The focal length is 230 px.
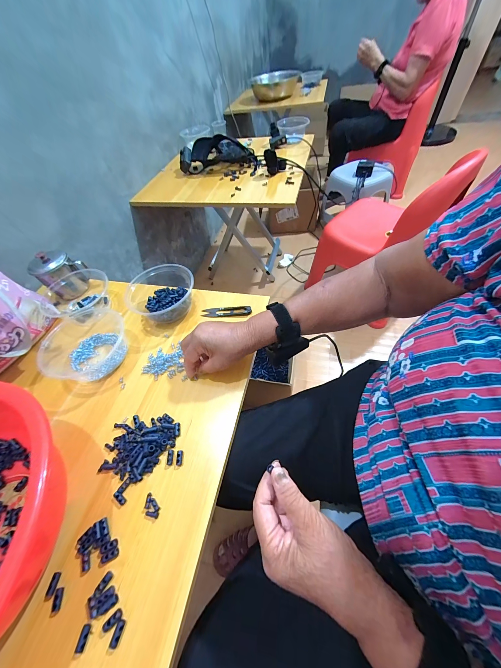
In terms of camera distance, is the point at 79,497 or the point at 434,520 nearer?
the point at 434,520

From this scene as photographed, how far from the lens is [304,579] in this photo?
0.620 ft

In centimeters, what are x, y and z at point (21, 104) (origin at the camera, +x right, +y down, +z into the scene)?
(-51.6, -51.7, 52.4)

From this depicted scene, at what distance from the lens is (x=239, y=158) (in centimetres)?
87.1

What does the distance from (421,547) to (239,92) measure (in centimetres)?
213.4

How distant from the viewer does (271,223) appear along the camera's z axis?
1.393m

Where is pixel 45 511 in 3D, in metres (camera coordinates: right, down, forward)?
(-0.238, 0.207, 0.271)

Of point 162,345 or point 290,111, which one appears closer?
point 162,345

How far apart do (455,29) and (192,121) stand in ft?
4.291

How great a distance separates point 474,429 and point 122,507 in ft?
1.261

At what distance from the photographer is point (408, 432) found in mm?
205

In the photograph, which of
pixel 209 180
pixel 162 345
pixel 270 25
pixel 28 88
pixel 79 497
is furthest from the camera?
pixel 270 25

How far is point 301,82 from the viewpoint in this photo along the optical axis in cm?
146.7

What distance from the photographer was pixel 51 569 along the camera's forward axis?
0.902ft

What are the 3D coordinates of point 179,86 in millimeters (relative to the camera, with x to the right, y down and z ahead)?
(-293, -1018, 957)

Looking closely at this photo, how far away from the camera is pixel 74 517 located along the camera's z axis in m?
0.302

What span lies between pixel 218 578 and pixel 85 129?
1.266 m

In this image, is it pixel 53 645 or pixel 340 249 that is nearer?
pixel 53 645

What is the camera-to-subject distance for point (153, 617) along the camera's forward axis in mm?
246

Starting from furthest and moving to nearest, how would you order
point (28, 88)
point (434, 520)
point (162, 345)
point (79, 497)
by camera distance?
point (28, 88) > point (162, 345) > point (79, 497) > point (434, 520)

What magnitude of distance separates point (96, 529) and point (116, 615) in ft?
0.282

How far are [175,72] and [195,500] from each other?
56.32 inches

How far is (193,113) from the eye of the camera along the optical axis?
3.472ft
